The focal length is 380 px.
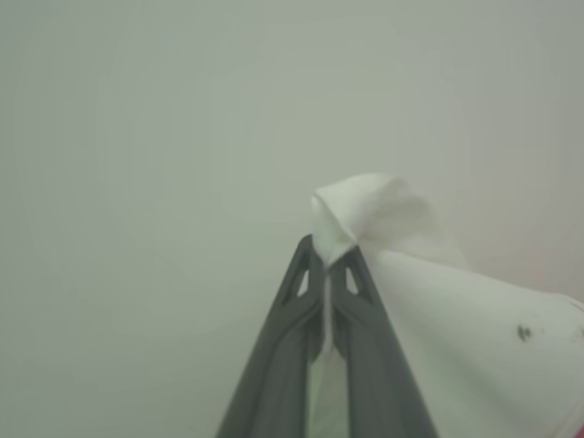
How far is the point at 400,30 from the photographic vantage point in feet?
0.740

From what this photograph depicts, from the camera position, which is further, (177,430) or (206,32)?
(177,430)

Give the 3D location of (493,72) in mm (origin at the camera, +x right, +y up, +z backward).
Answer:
(129, 95, -229)

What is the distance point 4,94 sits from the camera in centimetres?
22.5

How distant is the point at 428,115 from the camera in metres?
0.229

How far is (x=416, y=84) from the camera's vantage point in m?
0.228

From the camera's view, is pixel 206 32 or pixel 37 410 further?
pixel 37 410

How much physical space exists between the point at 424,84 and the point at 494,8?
67 mm

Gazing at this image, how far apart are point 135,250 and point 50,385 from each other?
106mm

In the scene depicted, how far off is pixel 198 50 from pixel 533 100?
209 mm

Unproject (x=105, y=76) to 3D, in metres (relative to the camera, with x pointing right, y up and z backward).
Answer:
(-0.101, 0.078, -0.220)

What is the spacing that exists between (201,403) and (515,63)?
29.8 cm

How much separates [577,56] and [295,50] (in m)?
0.184

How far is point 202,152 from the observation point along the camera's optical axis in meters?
0.224

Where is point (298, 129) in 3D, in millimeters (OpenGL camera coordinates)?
(4, 51, -219)

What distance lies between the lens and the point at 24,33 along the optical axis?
0.219 metres

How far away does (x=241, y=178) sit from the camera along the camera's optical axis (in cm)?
22.5

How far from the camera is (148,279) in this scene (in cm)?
23.8

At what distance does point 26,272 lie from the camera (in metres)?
0.241

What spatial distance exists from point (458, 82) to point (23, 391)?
0.336 meters
